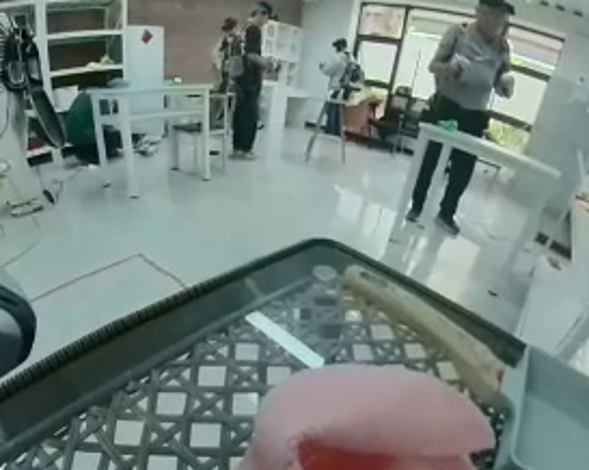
- the dark woven lattice table @ column 139, row 421 distance to camera: 20 centimeters
